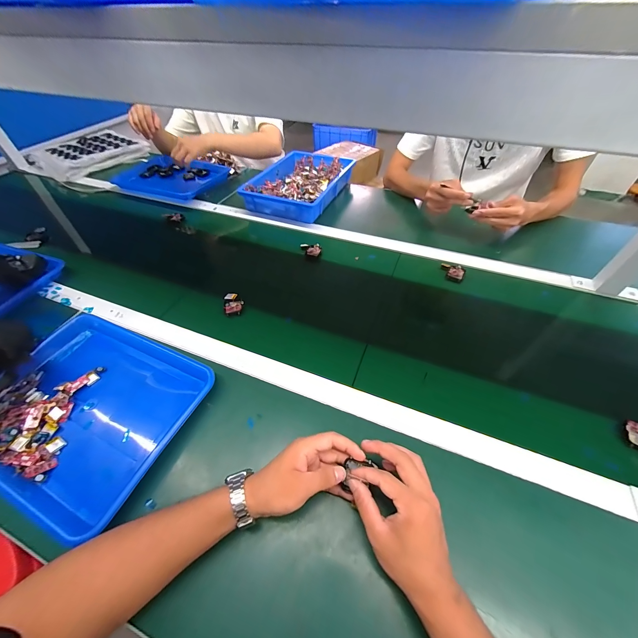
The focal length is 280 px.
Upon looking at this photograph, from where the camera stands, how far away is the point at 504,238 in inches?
29.65

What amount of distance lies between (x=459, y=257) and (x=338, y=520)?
59.4cm

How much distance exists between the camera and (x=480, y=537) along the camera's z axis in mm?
335

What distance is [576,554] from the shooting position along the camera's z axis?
1.031ft

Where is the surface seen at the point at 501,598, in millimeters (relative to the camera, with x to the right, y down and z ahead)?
(197, 300, 299)

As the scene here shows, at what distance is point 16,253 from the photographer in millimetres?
589

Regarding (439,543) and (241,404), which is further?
(241,404)

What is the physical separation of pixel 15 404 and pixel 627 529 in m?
0.839

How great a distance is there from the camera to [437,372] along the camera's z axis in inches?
18.25

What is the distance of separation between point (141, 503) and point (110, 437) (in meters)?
0.111

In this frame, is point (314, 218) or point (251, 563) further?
point (314, 218)

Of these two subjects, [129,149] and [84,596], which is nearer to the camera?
[84,596]

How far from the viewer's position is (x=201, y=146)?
793 millimetres

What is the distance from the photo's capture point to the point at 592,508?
0.339 metres

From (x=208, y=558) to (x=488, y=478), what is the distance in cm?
35.5

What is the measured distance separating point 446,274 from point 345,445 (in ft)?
1.527

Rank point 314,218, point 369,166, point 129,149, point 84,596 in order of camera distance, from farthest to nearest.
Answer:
1. point 369,166
2. point 129,149
3. point 314,218
4. point 84,596

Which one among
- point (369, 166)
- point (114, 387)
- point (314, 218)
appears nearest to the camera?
point (114, 387)

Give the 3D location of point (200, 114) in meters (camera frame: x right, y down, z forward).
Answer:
(-0.426, -0.733, 0.997)

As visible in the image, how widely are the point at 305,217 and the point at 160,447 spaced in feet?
1.981

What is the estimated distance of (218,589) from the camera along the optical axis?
30.1 centimetres

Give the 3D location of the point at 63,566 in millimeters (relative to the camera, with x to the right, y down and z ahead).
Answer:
(-247, 240, 269)

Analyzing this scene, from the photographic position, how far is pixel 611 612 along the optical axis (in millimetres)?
287
